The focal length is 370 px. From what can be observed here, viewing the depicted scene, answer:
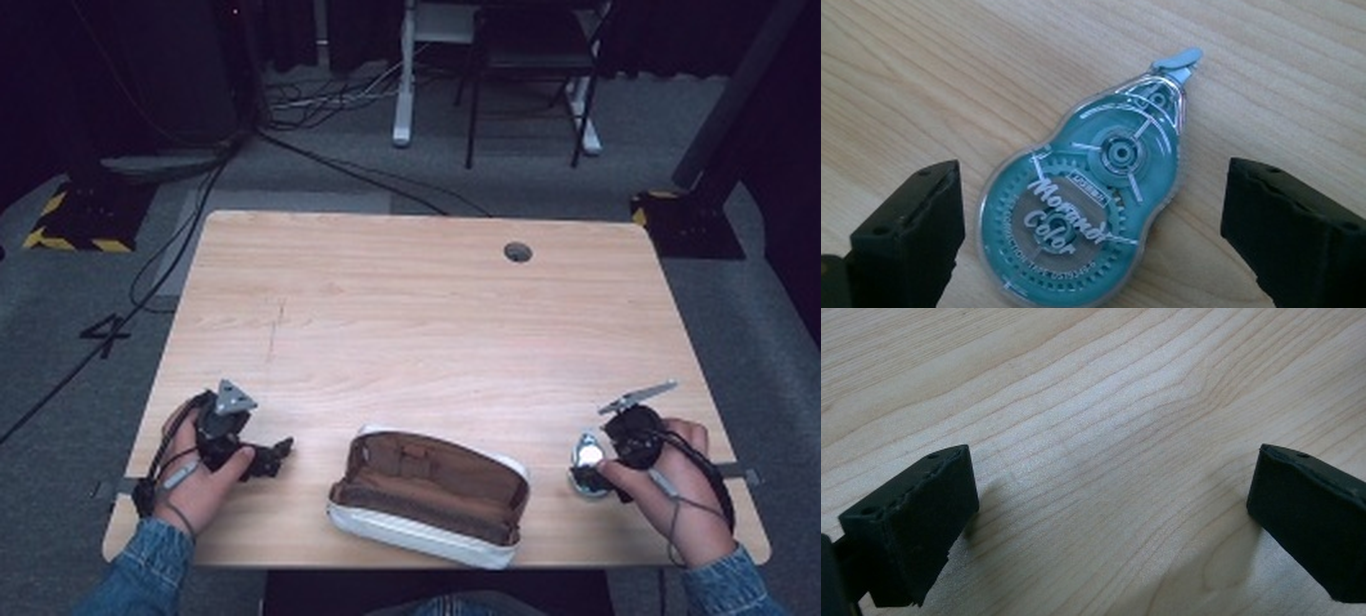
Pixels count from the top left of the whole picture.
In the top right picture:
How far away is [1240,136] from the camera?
0.126m

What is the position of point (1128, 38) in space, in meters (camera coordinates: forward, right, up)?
(0.127, 0.012, 0.040)

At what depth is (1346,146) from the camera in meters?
0.128

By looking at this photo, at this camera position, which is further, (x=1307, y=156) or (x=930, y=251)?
(x=1307, y=156)

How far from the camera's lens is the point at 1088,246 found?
0.346 ft

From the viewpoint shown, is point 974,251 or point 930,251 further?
point 974,251

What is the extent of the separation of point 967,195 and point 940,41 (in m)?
0.054

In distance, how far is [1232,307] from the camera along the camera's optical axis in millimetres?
121

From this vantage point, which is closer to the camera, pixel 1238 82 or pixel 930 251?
pixel 930 251

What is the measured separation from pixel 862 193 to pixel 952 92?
0.150 ft

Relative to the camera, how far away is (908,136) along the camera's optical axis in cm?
12.0

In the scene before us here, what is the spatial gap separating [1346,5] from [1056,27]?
9.8cm

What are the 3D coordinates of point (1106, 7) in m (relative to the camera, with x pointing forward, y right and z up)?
(0.128, 0.004, 0.051)

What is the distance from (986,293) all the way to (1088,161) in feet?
0.182

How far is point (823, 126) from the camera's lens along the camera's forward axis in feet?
0.389

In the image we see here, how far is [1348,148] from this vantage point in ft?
0.419

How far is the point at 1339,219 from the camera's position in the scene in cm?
6.8
